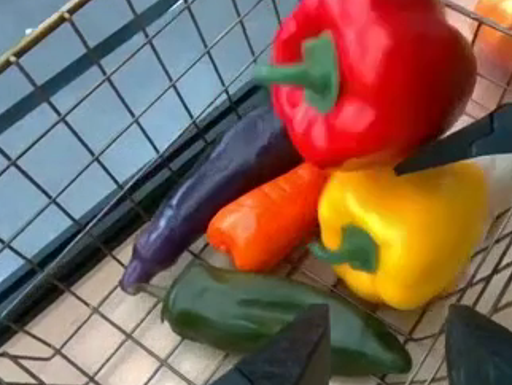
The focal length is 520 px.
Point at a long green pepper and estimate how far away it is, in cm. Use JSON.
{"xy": [275, 312], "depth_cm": 25.1}
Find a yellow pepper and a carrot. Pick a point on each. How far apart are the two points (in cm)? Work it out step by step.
Yellow pepper: at (403, 233), depth ~ 23.2 cm
Carrot: at (275, 215), depth ~ 27.4 cm
Difference in the image plane ~ 6.3 cm
Depth difference = 27.4 - 23.2 = 4.2 cm
Distance = sqrt(difference in the image plane**2 + depth difference**2) = sqrt(6.3**2 + 4.2**2) = 7.6 cm
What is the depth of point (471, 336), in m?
0.092
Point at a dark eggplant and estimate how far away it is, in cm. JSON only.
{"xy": [212, 193], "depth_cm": 28.7}
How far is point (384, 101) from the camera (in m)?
0.190
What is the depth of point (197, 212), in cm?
28.6
